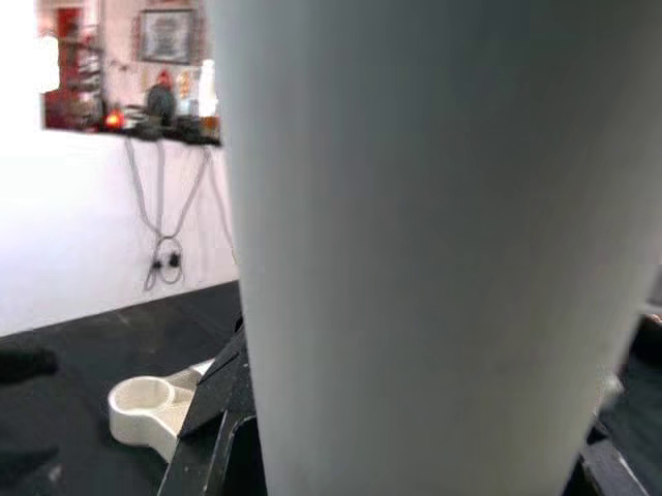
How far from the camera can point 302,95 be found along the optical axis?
42 millimetres

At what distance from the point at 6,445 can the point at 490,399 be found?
0.466 meters

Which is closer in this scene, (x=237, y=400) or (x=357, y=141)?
(x=357, y=141)

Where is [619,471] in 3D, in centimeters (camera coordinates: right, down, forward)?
(4.3, 3.4, 6.1)

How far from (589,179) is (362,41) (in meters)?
0.026

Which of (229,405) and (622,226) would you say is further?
(229,405)

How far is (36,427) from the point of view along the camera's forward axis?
1.272 ft

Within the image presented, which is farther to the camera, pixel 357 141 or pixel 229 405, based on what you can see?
pixel 229 405

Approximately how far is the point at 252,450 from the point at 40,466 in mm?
399

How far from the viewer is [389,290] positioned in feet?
0.149

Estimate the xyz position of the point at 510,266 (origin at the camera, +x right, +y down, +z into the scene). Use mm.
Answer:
(19, 2, 43)

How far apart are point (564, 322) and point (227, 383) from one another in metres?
0.053

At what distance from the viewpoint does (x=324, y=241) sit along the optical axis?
46 mm

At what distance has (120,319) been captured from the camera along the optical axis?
59.0cm

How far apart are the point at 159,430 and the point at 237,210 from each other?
38.8cm

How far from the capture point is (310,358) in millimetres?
52

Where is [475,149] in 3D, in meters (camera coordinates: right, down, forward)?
(0.014, -0.009, 0.039)

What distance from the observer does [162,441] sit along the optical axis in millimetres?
370

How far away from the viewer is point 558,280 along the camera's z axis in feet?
0.147

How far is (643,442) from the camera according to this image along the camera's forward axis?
19.65 inches

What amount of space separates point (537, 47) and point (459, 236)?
0.018 meters
